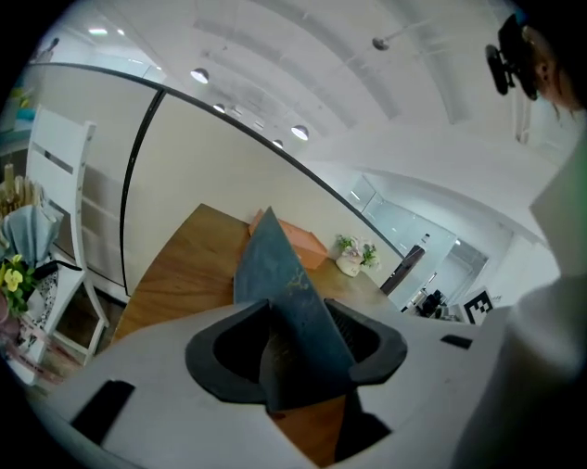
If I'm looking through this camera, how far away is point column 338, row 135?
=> 384 centimeters
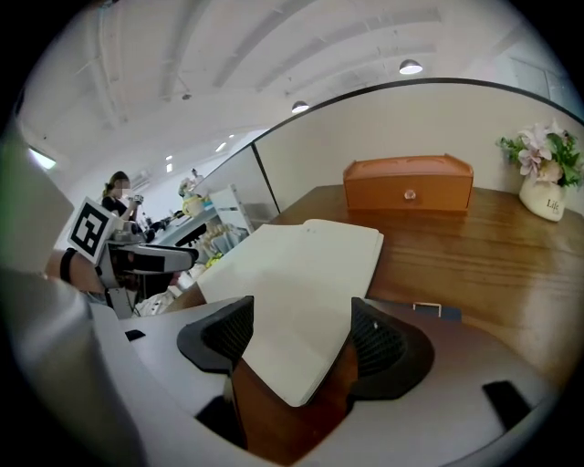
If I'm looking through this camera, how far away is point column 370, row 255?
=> 15 centimeters
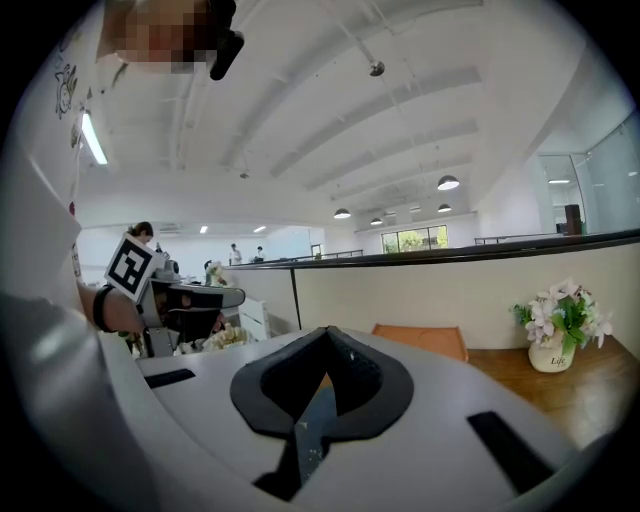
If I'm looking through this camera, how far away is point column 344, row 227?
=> 581 centimeters
